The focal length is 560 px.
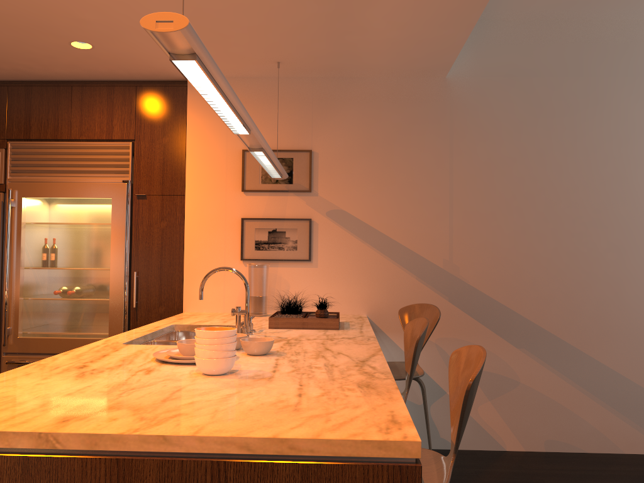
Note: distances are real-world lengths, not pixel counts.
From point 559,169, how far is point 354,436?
3240 mm

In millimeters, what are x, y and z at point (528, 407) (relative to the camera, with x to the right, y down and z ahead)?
(1419, 1139, 3832)

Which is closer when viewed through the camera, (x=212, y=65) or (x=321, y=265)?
(x=212, y=65)

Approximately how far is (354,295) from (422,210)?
76 cm

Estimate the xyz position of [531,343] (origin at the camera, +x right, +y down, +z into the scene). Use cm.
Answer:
(145, 70, 385)

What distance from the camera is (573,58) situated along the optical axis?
154 inches

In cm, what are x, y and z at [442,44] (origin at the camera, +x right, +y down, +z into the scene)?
(72, -118, 334)

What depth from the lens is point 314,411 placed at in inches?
55.3

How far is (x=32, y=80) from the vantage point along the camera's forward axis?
412 cm

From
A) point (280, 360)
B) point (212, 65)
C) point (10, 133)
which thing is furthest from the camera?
point (10, 133)

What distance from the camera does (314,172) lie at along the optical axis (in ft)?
12.9

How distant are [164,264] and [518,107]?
2736 millimetres

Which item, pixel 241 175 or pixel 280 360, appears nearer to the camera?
pixel 280 360

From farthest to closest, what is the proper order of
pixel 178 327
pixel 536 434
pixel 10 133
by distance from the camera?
pixel 10 133, pixel 536 434, pixel 178 327

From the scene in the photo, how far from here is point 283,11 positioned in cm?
291

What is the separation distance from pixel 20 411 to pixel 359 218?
280 centimetres

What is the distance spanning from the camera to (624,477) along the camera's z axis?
3379 mm

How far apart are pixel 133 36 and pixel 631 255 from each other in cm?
353

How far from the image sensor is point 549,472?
344 cm

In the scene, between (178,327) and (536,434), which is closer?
(178,327)

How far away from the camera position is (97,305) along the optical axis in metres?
4.01

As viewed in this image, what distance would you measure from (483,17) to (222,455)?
3609 mm

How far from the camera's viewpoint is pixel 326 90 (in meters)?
3.96
